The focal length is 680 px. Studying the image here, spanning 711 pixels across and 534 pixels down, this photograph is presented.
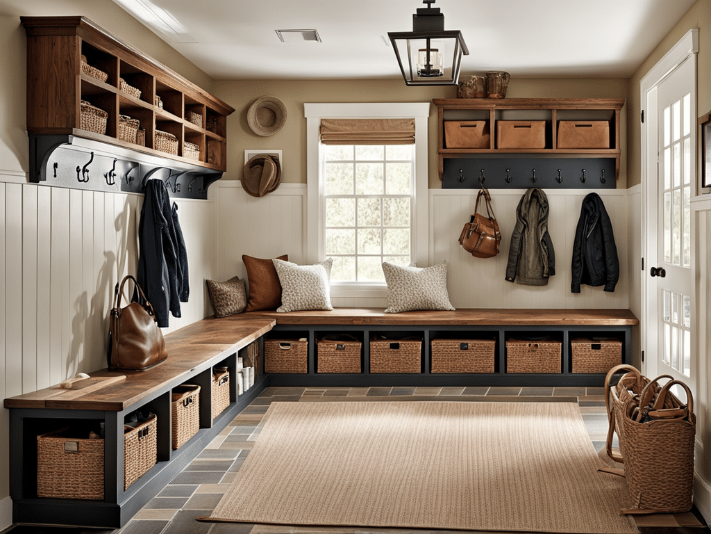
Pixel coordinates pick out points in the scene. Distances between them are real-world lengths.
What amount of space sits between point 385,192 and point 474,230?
3.03 ft

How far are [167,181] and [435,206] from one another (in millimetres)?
2461

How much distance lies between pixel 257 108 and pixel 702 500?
4.75 meters

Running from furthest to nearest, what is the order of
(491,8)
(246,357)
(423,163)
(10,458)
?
(423,163)
(246,357)
(491,8)
(10,458)

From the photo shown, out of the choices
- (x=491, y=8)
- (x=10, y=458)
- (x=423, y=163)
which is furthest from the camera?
(x=423, y=163)

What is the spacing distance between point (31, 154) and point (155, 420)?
1.43 m

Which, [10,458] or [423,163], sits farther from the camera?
[423,163]

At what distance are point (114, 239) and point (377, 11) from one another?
2.17m

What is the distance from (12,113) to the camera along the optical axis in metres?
3.20

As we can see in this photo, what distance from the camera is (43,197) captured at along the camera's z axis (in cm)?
339

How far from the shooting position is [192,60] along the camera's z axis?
18.5ft

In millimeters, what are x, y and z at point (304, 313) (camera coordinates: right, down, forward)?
(-438, 403, 5883)

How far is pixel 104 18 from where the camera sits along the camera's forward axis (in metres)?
4.11

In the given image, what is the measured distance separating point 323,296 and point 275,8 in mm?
2543

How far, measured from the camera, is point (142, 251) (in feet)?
14.2

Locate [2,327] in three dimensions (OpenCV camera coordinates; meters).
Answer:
(-1.58, 0.27, 3.06)

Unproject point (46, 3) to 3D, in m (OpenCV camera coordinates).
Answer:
(-1.58, -1.34, 3.49)

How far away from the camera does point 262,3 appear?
422 centimetres

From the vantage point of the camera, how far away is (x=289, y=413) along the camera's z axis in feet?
16.1

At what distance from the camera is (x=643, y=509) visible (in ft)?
10.1

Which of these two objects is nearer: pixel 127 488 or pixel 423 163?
pixel 127 488

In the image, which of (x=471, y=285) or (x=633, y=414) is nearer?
(x=633, y=414)

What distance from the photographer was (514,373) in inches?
226
